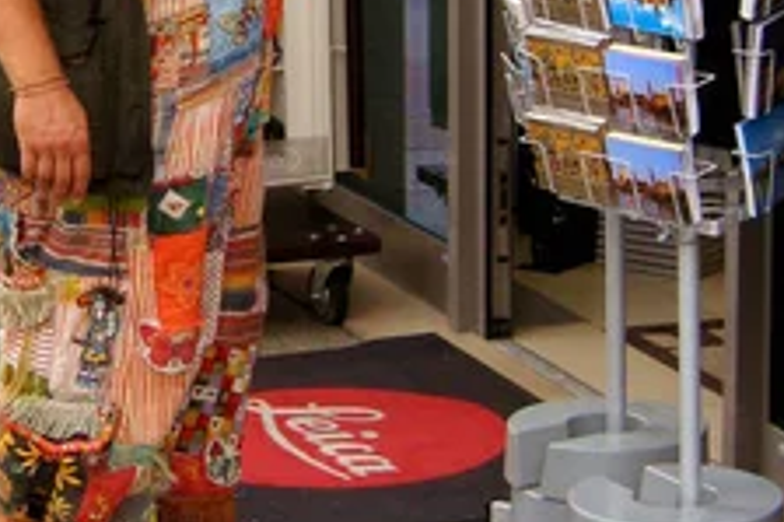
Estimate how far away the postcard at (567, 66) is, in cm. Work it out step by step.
Edge pixels: (514, 56), (604, 56)
Actual size ≈ 12.7 cm
Size in the image = 604 - 514 = 90 px
Focal length ≈ 3430 px
Distance = focal length · actual size / size in the image = 3430 · 12.7 / 90 = 484.0 cm
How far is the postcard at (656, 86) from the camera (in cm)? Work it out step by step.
Edge pixels: (654, 49), (654, 137)
Actual size ≈ 12.2 cm
Size in the image = 137 - 49 = 88 px
Distance = focal length · actual size / size in the image = 3430 · 12.2 / 88 = 475.5 cm
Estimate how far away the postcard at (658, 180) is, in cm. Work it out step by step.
Edge pixels: (654, 139), (654, 224)
Actual size ≈ 11.9 cm
Size in the image = 224 - 139 = 85 px
Distance = focal length · actual size / size in the image = 3430 · 11.9 / 85 = 480.2 cm
